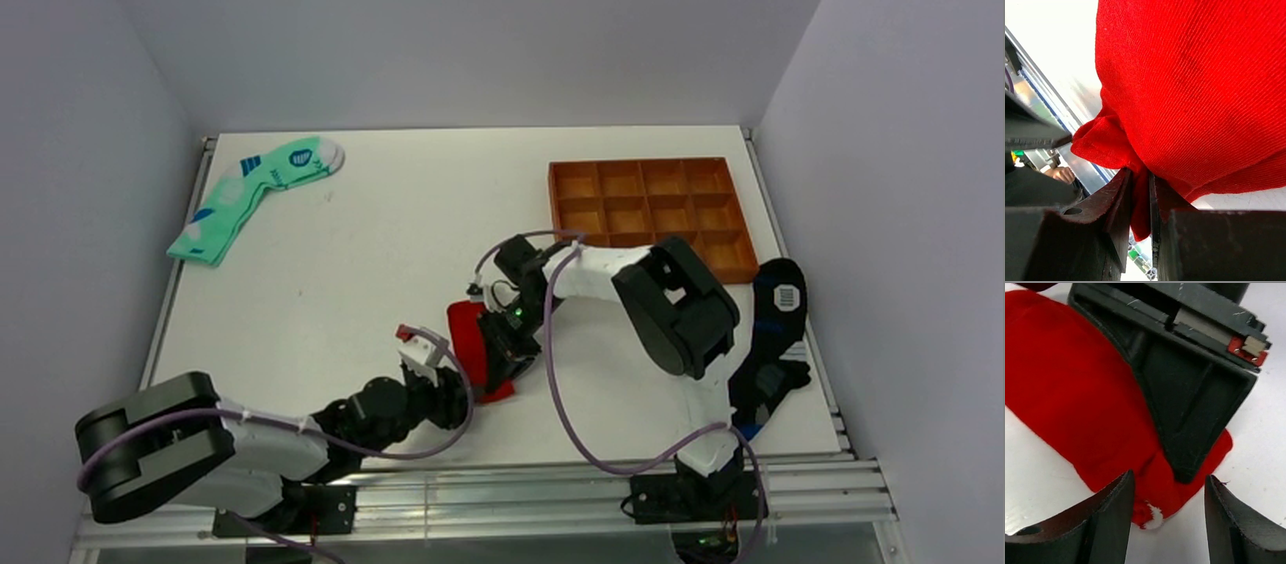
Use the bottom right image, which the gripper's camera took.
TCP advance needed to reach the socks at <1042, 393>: 62 mm
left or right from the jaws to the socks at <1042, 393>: left
